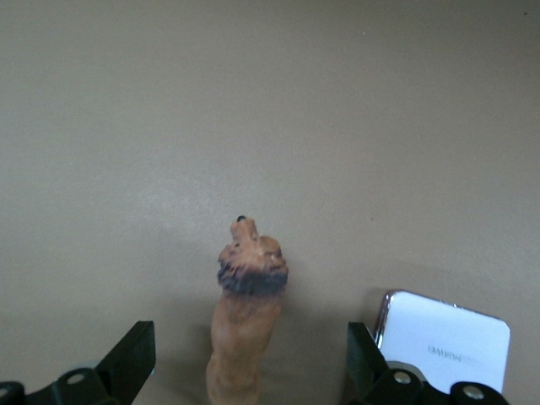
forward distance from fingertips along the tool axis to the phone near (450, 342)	3 centimeters
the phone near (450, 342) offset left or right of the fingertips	12 centimeters to the right
